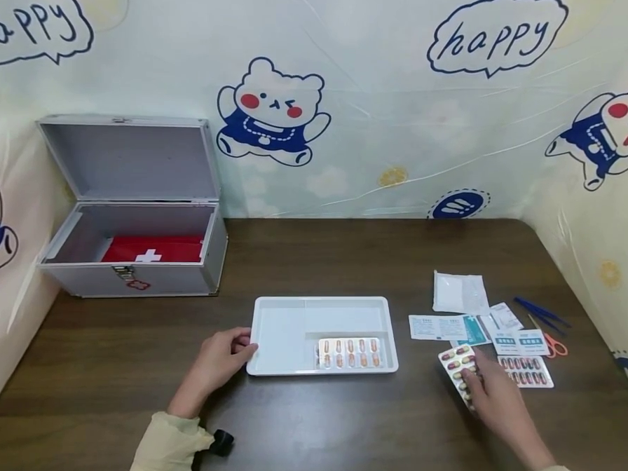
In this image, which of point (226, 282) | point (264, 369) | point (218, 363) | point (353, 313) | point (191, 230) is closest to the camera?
point (218, 363)

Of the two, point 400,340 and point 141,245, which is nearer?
point 400,340

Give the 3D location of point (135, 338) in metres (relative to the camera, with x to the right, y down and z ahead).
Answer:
(-0.295, 0.190, 0.568)

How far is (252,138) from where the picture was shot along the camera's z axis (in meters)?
0.60

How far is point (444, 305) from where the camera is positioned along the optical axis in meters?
0.62

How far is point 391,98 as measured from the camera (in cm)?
51.3

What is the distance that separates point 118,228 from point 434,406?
0.70 metres

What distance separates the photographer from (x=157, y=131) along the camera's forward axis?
58.3cm

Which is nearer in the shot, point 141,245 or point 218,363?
point 218,363

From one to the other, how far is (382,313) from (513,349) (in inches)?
9.46

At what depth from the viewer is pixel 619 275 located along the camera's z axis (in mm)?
509

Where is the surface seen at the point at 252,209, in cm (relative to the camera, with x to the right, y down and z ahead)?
(-13.8, -6.6, 75.5)

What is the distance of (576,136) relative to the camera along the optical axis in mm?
603

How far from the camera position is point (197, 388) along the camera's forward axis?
0.43 meters

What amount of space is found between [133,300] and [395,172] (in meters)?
0.57

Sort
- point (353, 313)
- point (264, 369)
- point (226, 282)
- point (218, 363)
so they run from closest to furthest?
point (218, 363) < point (264, 369) < point (353, 313) < point (226, 282)

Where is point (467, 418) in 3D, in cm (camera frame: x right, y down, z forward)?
(23.7, 31.2, 49.6)

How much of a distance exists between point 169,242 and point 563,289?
32.48 inches

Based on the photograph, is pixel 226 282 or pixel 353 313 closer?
pixel 353 313

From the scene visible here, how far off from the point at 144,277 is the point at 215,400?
9.92 inches

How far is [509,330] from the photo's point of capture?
0.59 meters

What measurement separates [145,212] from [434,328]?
0.62 meters

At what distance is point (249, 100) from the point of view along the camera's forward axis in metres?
0.53
